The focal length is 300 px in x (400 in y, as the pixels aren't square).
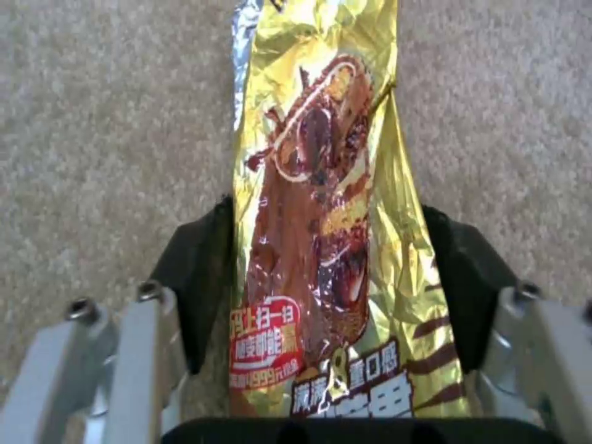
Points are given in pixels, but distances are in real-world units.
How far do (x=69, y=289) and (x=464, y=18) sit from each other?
21.3 centimetres

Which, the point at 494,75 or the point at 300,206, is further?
the point at 494,75

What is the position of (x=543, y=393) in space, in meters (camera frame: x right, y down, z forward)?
(0.058, 0.029, 0.070)

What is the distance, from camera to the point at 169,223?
12.6 cm

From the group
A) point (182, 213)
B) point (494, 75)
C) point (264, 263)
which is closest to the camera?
point (264, 263)

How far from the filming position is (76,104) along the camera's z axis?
0.463 ft

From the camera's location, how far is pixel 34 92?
142 mm

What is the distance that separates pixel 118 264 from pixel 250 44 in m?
0.089

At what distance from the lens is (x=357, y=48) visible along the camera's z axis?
0.127m

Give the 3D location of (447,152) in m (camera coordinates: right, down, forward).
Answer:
(0.071, -0.026, 0.140)

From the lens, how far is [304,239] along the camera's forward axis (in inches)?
4.26

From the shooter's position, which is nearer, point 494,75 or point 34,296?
point 34,296

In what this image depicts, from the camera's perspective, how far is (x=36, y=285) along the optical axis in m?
0.118

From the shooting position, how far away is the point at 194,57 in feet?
0.493

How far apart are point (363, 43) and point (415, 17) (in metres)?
0.057

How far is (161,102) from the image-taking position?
0.142m

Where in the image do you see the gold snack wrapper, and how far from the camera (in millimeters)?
(327, 203), 111 millimeters

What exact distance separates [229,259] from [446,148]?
10.6 centimetres
